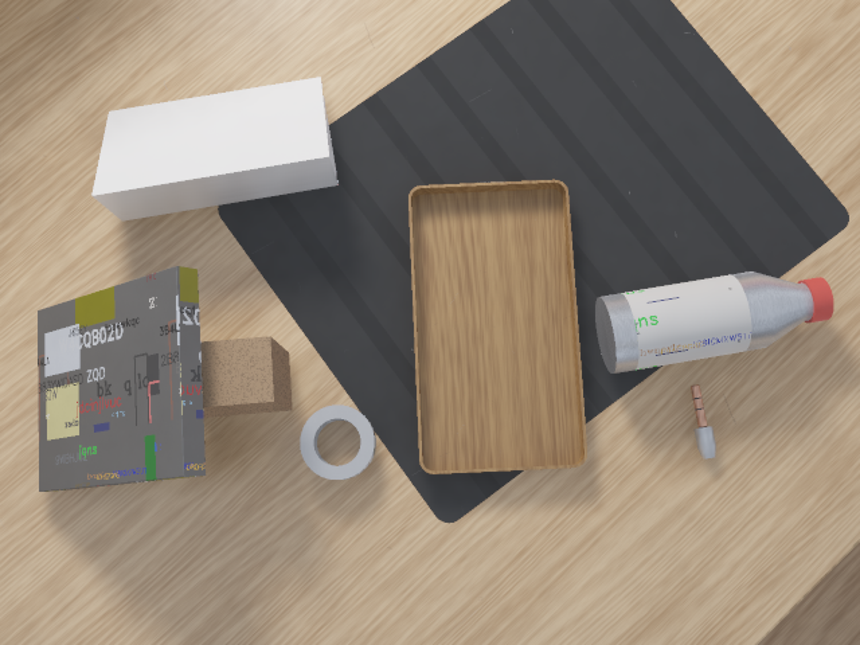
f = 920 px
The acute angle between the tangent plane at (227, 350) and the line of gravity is 90 deg.
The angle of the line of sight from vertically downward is 10 deg.
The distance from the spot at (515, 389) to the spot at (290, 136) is 23.5 centimetres.
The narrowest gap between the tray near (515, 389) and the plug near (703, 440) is 7.7 centimetres.
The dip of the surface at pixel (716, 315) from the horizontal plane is 5 deg.
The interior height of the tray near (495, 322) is 1.5 centimetres.
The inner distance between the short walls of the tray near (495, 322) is 19.9 centimetres.
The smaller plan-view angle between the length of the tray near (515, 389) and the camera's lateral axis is 87 deg.
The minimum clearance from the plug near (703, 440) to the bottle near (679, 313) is 2.0 centimetres.
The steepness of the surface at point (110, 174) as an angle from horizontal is 35 deg.
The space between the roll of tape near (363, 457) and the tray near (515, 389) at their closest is 3.0 centimetres.
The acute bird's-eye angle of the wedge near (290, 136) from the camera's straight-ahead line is 80 deg.
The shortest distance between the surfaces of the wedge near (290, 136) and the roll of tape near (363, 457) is 16.0 centimetres.
